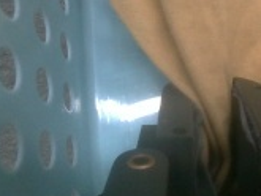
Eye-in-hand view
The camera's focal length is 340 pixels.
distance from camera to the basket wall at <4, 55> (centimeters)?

Looks like 7.0 cm.

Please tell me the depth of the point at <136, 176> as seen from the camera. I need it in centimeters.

6.4 cm, roughly.

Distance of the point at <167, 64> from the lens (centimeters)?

Close to 9.8 cm.

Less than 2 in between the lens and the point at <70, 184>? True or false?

False.

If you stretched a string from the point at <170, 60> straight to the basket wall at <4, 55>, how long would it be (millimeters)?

Best guess: 45 mm.

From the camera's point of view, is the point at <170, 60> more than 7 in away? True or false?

False.

